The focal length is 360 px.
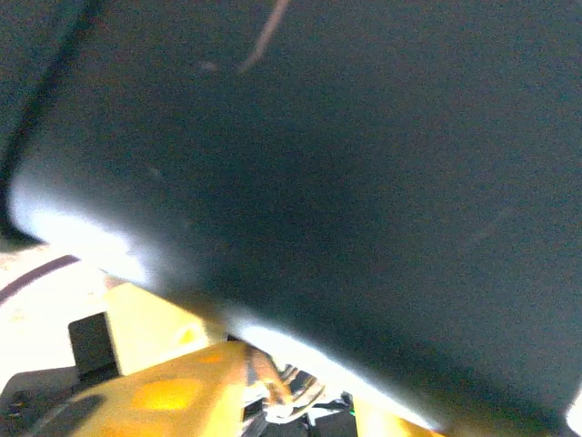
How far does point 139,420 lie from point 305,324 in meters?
0.032

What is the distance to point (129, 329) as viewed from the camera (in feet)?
0.340

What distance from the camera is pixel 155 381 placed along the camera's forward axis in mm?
71

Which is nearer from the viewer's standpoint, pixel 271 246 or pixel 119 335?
pixel 271 246

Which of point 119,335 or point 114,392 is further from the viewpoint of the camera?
point 119,335

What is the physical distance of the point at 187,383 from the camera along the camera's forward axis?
6.9 centimetres

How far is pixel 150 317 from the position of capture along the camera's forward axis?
10.0 centimetres

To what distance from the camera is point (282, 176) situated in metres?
0.062

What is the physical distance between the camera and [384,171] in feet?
0.201

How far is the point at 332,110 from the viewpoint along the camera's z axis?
6.2 centimetres

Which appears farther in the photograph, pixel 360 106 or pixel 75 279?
pixel 75 279

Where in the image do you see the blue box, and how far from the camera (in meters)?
(318, 137), 0.062 meters

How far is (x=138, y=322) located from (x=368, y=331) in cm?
7.2

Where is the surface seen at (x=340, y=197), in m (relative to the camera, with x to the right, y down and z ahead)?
(0.008, -0.004, 0.061)

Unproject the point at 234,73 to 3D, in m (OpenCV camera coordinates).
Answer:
(-0.011, -0.026, 0.063)

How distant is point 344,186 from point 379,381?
1.39 inches

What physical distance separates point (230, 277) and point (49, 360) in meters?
0.839

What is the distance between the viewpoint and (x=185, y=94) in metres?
0.064
